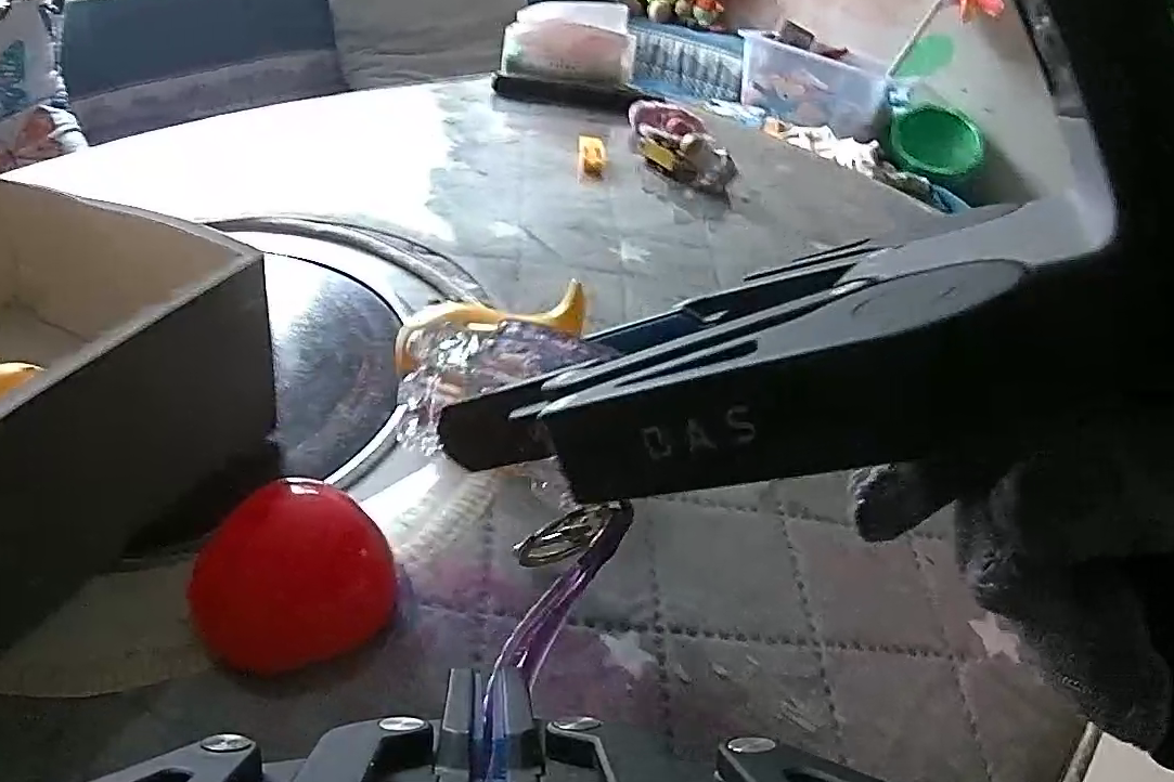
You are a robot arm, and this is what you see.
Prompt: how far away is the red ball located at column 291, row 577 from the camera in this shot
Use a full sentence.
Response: The z-distance from the camera to the red ball located at column 291, row 577 is 0.202 m.

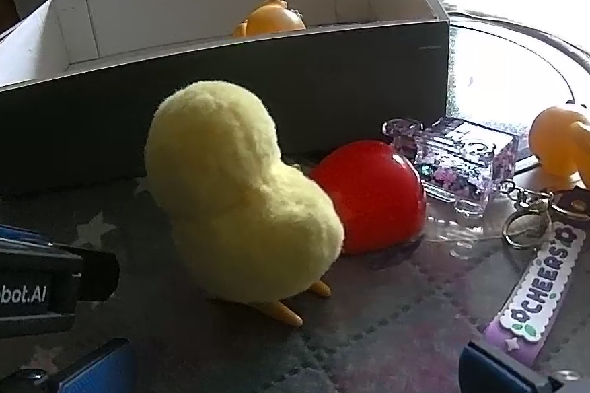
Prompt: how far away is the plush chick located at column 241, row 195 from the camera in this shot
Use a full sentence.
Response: The z-distance from the camera to the plush chick located at column 241, row 195 is 0.155 m.

